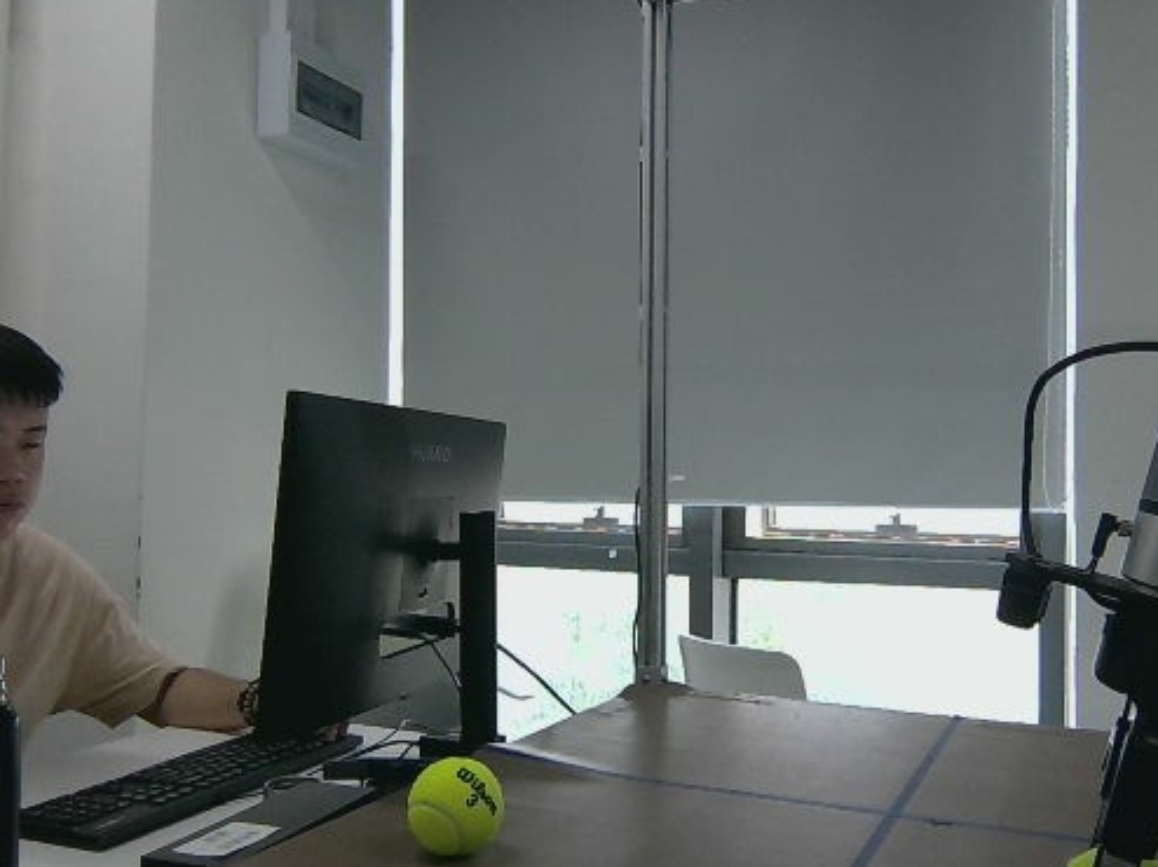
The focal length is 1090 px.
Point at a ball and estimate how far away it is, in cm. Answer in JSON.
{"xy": [455, 800], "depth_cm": 76.7}
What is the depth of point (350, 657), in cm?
107.1
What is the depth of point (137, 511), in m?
2.146
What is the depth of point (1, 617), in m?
1.356
